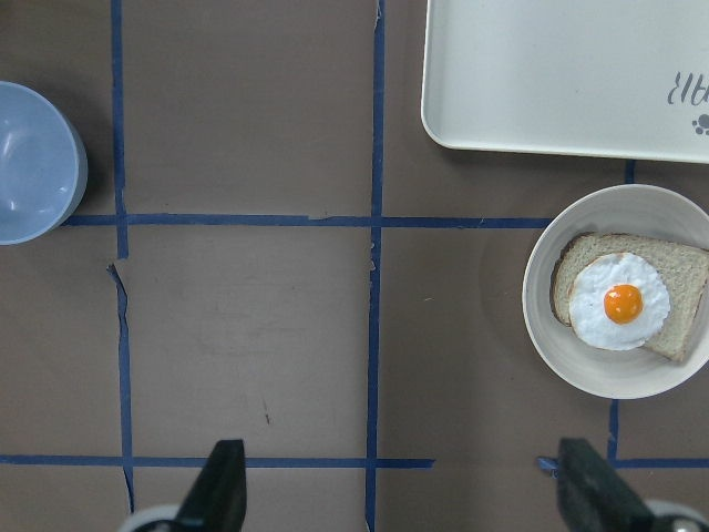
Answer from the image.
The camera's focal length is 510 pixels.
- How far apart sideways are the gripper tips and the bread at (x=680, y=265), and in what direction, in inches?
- right 11.4 inches
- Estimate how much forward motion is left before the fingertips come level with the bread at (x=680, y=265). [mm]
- 320 millimetres
